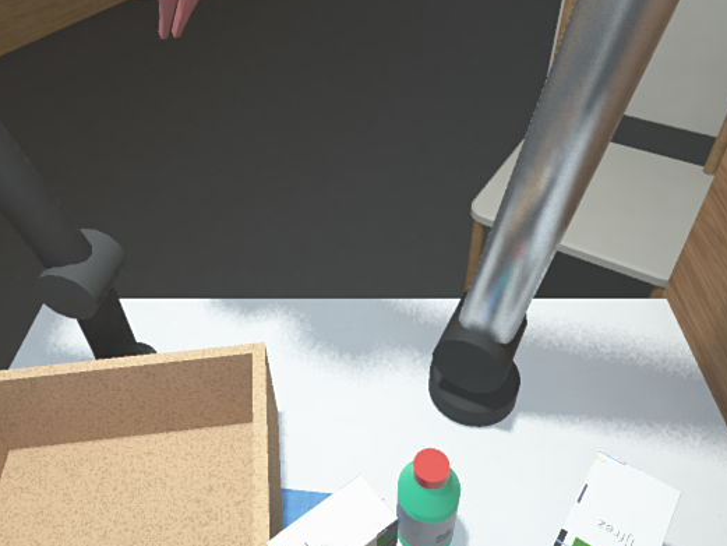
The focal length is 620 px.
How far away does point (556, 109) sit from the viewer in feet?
1.392

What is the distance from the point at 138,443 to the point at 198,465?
0.244 feet

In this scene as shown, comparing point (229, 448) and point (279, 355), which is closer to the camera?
point (229, 448)

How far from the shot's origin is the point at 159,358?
1.947 ft

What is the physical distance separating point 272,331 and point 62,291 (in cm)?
27.4

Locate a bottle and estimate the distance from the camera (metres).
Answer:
[427,503], 0.519 metres

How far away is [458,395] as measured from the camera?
2.172 feet

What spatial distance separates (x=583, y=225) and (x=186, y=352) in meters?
0.968

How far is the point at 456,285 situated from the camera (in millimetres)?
1838

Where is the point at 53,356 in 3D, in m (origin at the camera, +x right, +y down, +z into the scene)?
(-0.379, 0.103, 0.749)

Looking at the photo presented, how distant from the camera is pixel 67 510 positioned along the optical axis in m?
0.607

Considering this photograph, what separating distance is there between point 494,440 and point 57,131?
243.6cm

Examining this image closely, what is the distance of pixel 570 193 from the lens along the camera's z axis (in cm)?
46.5

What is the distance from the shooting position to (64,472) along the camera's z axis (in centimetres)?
63.6

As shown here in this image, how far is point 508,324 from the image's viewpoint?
0.583 meters

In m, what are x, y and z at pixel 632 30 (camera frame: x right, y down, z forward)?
(0.158, -0.143, 0.371)
